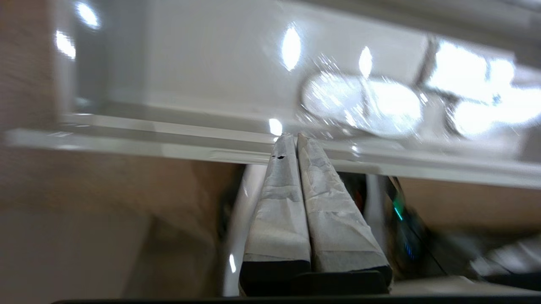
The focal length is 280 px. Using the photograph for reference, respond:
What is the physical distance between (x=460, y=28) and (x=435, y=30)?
0.066 meters

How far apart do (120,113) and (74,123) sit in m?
0.159

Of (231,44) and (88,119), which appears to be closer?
(88,119)

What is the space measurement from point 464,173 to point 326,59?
13.22 inches

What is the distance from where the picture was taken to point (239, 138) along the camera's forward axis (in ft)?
1.392

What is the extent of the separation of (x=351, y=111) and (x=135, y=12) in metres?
0.453

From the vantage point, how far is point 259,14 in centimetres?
53.1

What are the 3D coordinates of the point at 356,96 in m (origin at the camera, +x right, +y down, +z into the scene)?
(0.179, -0.126, 0.584)

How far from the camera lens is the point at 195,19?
1.667 ft

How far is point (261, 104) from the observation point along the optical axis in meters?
0.576

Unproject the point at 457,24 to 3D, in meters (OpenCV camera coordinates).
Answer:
(0.422, -0.301, 0.626)

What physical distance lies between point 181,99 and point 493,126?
750 millimetres

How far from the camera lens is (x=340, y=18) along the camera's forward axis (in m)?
0.569

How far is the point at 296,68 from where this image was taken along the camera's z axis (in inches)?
22.56

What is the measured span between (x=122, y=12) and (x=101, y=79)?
0.124 metres

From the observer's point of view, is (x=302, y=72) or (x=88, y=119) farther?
(x=302, y=72)

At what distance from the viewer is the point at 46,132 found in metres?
0.312

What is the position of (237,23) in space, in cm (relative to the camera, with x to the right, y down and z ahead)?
(-6.6, -25.4, 52.6)

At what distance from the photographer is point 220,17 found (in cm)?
51.7

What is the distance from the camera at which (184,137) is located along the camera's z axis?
15.33 inches

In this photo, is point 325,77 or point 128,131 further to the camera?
point 325,77
